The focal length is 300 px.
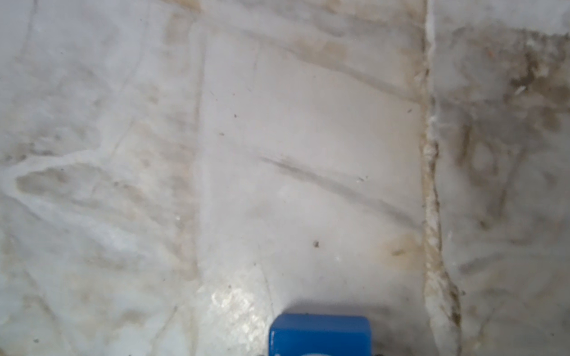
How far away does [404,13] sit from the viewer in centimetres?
10.4

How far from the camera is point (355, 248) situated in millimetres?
98

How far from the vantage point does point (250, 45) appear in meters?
0.12

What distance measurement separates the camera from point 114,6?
13.1 centimetres

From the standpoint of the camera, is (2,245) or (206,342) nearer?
(206,342)

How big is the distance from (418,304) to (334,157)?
0.05 metres

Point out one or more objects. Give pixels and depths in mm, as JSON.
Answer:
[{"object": "dark blue cube", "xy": [318, 333], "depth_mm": 81}]

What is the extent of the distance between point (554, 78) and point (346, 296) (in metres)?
0.10

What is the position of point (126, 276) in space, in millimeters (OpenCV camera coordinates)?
(-56, 34, 116)

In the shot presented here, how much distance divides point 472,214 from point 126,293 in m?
0.12

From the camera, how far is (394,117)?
0.330 ft

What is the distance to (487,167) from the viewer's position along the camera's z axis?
0.09m

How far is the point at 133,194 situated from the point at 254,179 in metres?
0.05

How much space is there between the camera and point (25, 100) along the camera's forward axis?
13.4cm

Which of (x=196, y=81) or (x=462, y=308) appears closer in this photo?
(x=462, y=308)

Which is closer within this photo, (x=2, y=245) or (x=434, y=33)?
(x=434, y=33)

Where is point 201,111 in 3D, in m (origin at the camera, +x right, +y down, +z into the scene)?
(-0.029, -0.022, 0.117)

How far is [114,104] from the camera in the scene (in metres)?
0.12
